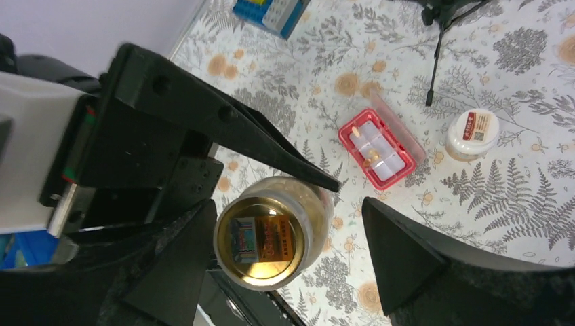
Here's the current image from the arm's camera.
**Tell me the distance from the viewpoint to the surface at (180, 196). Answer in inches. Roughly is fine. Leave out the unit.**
7

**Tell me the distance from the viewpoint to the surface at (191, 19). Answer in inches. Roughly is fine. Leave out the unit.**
26

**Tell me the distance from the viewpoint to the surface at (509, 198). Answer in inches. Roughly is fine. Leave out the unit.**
14

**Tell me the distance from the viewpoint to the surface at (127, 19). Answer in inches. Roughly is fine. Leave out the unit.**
24

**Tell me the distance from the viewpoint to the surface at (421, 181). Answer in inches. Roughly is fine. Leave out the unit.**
16

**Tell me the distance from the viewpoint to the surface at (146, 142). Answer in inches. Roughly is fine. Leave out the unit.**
5

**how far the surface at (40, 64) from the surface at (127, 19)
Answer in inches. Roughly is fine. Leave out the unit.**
22

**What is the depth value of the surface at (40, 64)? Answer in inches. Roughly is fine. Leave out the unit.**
7

